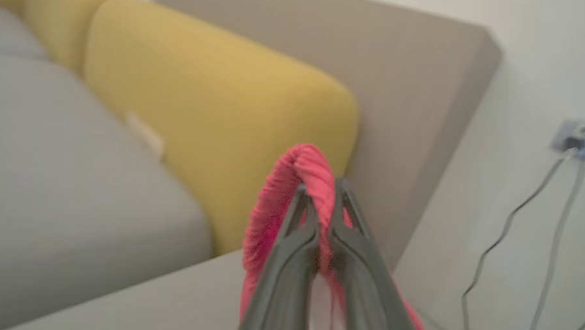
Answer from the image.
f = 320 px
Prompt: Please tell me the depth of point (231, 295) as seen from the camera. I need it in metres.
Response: approx. 0.460 metres

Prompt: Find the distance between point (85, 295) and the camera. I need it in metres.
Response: approx. 0.515 metres

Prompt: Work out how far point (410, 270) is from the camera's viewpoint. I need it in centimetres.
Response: approx. 105.5 centimetres

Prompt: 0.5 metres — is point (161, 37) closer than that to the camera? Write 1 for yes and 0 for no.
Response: 0

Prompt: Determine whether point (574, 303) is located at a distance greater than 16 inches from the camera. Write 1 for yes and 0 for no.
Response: 1

